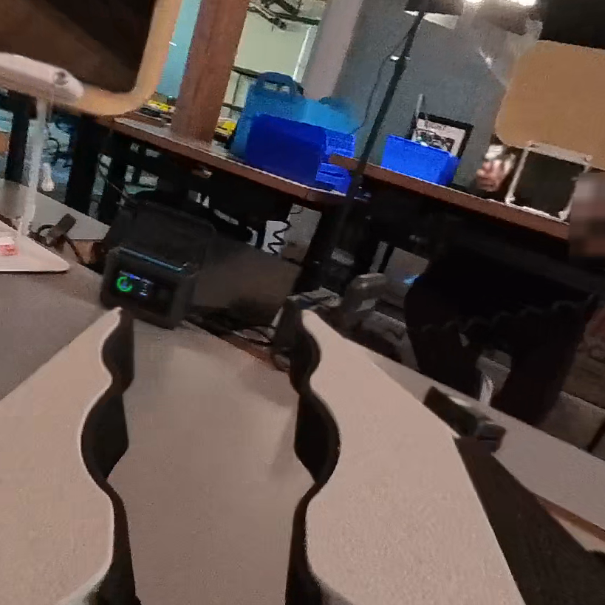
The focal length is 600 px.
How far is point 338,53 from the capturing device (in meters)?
4.10

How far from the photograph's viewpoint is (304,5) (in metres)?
4.83

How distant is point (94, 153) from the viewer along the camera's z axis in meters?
2.29

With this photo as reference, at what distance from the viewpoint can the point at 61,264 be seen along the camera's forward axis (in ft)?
1.84

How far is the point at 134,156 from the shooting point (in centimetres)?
223.1

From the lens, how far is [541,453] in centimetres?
53.3

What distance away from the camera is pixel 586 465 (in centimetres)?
54.3

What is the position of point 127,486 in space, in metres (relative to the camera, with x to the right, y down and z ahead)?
(-0.088, 0.093, 0.276)

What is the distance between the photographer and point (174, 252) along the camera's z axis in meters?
0.54

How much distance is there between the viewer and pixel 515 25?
1735mm
